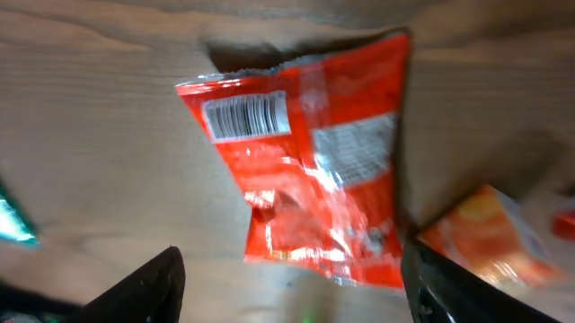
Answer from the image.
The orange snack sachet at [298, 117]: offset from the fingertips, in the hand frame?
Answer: Right: 6 mm, then up: 34 mm, then forward: 56 mm.
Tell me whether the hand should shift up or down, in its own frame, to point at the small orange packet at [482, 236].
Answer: Down.
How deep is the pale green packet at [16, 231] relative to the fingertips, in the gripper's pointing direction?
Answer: 178 mm.
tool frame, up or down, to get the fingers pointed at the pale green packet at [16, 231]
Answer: Down.
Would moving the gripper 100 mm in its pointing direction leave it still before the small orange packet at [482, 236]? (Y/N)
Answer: N.
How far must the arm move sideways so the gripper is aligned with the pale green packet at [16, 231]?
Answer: Left: 291 mm.
